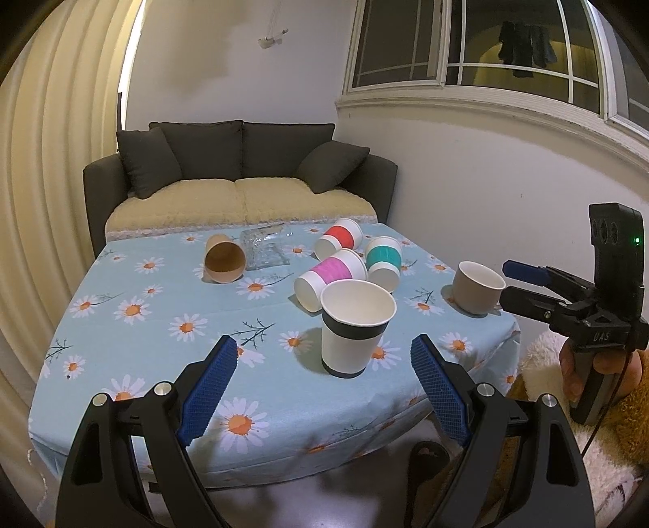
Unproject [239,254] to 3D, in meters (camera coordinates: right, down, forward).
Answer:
(-0.140, -0.028, 0.387)

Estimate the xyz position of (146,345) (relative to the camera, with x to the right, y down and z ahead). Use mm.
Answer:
(-221, 90, 240)

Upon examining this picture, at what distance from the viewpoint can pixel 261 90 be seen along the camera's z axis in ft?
3.86

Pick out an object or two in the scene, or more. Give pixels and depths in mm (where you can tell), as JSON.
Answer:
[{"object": "teal-banded cup", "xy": [383, 260], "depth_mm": 407}, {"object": "red-banded cup", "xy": [338, 240], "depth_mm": 470}, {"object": "grey sofa", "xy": [243, 174], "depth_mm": 1265}, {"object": "beige mug", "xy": [479, 287], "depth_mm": 357}, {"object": "brown cup", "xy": [224, 260], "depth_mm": 381}, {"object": "black band", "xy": [355, 331]}]

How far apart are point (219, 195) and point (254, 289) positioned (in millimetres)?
717

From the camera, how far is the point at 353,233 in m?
0.50

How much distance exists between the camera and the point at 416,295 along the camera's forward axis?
0.43m

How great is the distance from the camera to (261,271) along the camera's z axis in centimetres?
43.0

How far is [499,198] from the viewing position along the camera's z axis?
63.9cm

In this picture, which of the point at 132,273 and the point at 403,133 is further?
the point at 403,133

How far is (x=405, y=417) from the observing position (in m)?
0.29

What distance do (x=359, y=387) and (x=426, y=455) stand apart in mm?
472

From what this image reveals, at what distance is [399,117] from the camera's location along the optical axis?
974mm

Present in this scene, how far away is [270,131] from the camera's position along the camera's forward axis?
120.5cm

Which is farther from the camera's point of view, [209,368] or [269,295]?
[269,295]

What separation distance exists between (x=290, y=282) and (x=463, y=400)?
361mm

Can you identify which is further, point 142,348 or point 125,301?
point 125,301

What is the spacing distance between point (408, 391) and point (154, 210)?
93.6 cm
